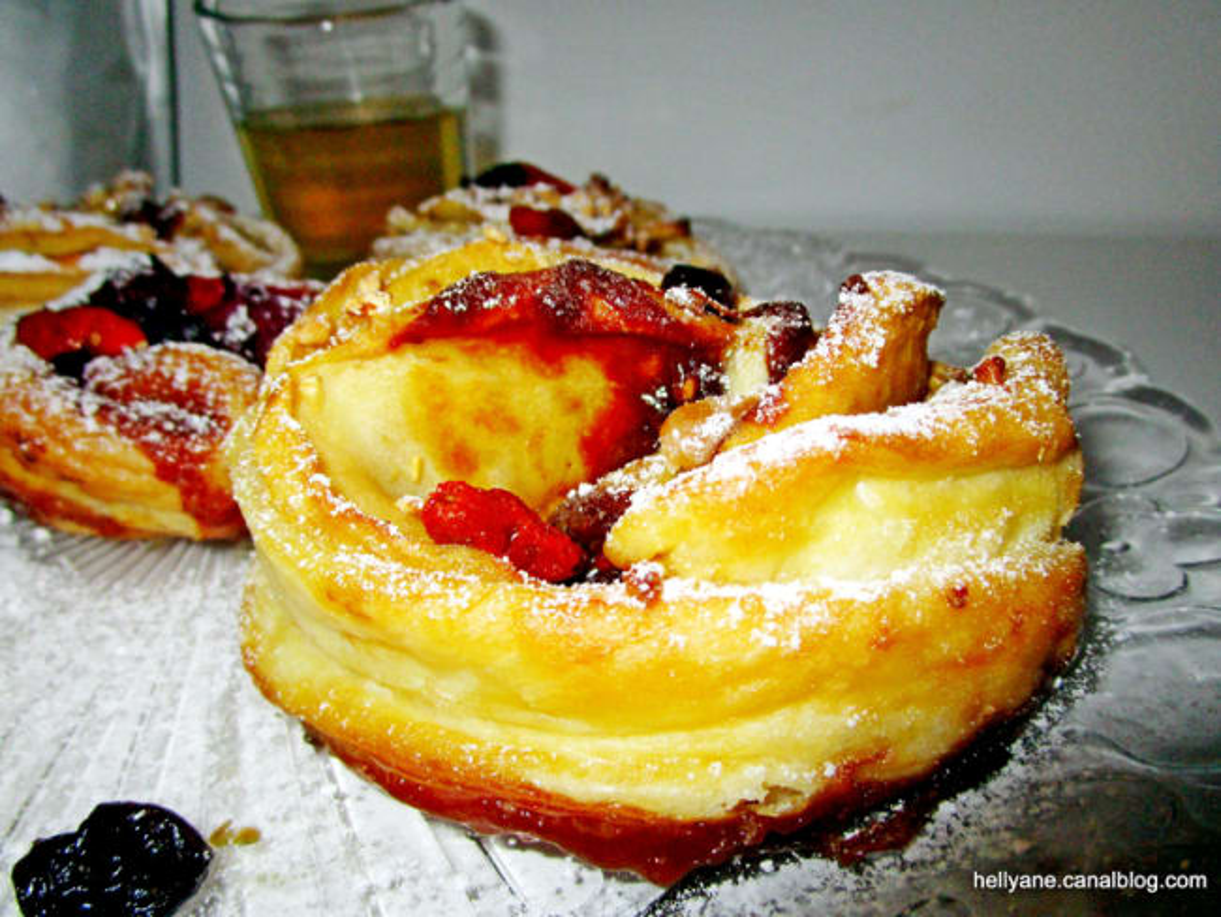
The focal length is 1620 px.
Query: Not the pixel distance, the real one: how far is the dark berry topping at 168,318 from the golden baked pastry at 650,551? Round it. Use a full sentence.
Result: The estimated distance from the golden baked pastry at 650,551 to the dark berry topping at 168,318 is 0.12 meters.
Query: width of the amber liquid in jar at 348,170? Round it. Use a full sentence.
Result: The real width of the amber liquid in jar at 348,170 is roughly 0.05 meters.
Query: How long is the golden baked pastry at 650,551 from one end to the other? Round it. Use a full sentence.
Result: The span of the golden baked pastry at 650,551 along its longest direction is 0.09 meters.
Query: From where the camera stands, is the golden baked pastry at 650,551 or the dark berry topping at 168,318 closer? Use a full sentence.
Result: The nearer to the camera, of the golden baked pastry at 650,551 and the dark berry topping at 168,318, is the golden baked pastry.
